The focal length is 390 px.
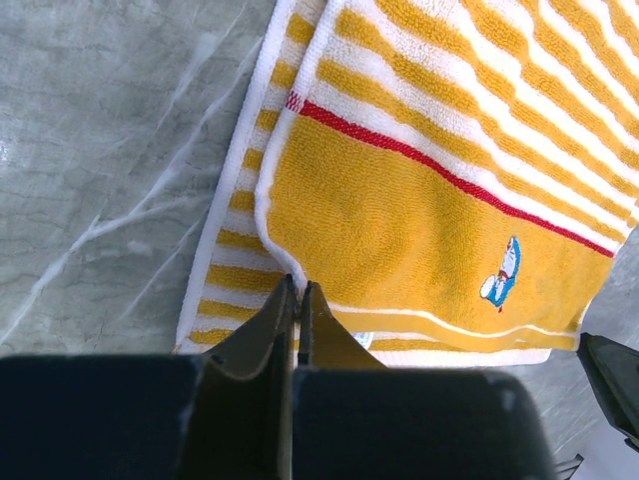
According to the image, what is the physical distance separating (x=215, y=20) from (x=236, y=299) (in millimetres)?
102

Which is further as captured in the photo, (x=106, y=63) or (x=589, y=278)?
(x=589, y=278)

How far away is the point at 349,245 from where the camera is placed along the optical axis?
0.559 ft

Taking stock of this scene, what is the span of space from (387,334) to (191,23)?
17.5 cm

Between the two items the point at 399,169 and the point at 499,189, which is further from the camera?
the point at 499,189

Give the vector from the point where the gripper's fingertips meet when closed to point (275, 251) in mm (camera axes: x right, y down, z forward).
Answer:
(-11, -14, 7)

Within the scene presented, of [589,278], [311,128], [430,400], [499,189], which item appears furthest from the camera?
[589,278]

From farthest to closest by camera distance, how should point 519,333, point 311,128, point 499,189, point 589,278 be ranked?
point 589,278 > point 519,333 > point 499,189 > point 311,128

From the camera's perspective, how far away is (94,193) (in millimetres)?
127

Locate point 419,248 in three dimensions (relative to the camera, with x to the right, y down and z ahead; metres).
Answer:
(0.050, 0.003, 0.193)

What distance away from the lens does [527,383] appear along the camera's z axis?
0.39 metres

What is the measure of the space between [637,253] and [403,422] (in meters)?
0.46

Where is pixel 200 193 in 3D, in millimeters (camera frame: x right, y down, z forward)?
(-44, -18, 144)

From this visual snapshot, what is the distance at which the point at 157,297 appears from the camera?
154mm

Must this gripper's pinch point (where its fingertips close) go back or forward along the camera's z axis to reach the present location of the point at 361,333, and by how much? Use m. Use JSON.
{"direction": "forward", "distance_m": 0.058}

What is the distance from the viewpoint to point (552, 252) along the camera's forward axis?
10.57 inches

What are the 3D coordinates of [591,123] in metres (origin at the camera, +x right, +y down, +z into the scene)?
(0.160, -0.070, 0.226)

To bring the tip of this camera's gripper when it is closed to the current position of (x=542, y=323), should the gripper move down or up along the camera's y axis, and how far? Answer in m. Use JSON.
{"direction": "down", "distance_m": 0.046}

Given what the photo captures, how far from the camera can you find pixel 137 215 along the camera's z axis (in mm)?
137

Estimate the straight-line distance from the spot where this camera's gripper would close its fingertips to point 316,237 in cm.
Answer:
2.4

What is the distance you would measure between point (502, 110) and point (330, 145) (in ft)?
0.30

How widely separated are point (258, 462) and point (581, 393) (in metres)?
0.57

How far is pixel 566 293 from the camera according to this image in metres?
0.30

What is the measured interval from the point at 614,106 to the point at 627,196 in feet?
0.30

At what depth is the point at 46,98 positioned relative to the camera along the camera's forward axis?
111mm

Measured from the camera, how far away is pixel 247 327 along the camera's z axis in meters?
0.10

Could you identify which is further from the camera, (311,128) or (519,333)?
(519,333)
